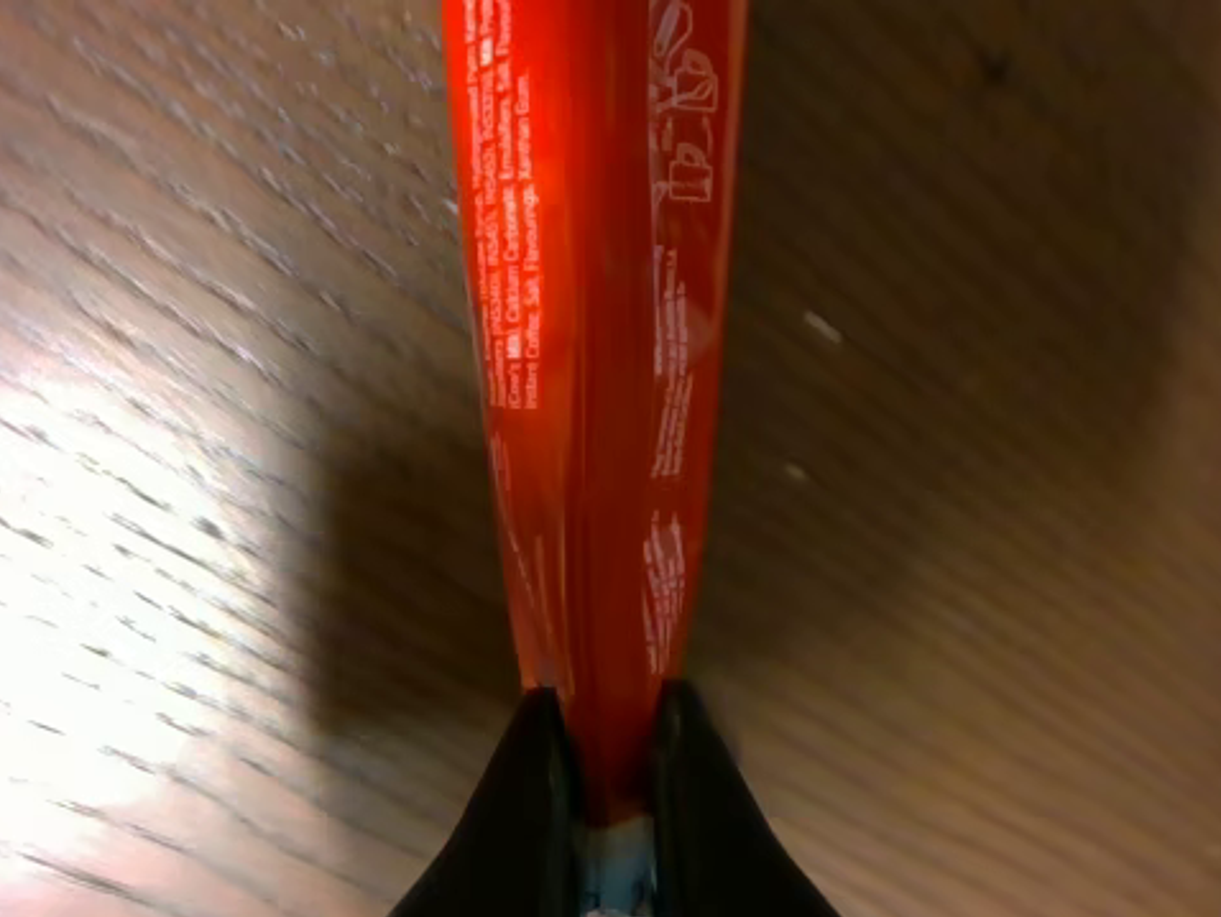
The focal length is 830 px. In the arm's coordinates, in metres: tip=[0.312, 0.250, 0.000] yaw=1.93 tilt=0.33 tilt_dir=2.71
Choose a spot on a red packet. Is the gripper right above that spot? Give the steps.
Red packet: pixel (596, 85)
Spot straight below the gripper: (596, 760)
Error right in the picture ~ -0.003 m
Error up in the picture ~ 0.069 m
Picture right, in the arm's axes = (cos(yaw), sin(yaw)) = (cos(1.93), sin(1.93)) = (-0.352, 0.936)
Picture up, in the arm's axes = (-sin(yaw), cos(yaw)) = (-0.936, -0.352)
Move = error right * picture right + error up * picture up = -0.003 * (-0.352, 0.936) + 0.069 * (-0.936, -0.352) = (-0.064, -0.027) m
New position = tip + move = (0.312, 0.250) + (-0.064, -0.027) = (0.248, 0.223) m
Distance to move = sqrt((-0.064)**2 + (-0.027)**2) = 0.069 m
Lined up (within 0.02 m)? 0.069 >= 0.02, so no
